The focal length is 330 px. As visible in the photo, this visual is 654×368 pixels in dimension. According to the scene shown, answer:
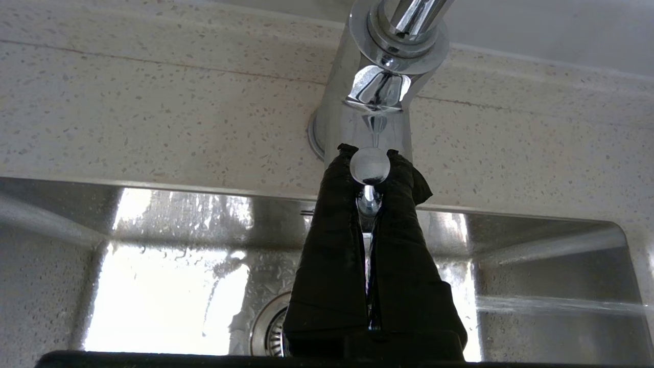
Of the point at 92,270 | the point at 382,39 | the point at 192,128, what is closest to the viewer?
the point at 382,39

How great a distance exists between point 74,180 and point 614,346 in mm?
422

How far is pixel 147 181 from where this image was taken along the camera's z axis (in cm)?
21.8

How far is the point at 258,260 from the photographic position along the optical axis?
1.323 ft

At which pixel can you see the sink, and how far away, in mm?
(169, 266), 378 mm

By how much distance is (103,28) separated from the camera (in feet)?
0.736

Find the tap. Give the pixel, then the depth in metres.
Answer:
(380,87), 0.159 metres

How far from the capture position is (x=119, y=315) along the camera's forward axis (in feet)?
1.174

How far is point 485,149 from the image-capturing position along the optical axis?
272 mm

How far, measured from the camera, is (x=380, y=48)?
15.0cm

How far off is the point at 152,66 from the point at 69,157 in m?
0.082

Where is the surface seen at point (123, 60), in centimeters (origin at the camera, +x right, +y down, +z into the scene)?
(-14.5, -8.8, 23.4)

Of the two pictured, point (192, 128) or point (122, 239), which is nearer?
point (192, 128)

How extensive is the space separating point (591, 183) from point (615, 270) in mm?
75

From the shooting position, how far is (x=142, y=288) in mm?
367

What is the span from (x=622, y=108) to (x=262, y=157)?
1.067ft

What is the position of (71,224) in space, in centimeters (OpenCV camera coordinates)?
(-23.0, 3.4, 29.7)

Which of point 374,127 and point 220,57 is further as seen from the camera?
point 220,57

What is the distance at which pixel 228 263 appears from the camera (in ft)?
1.304
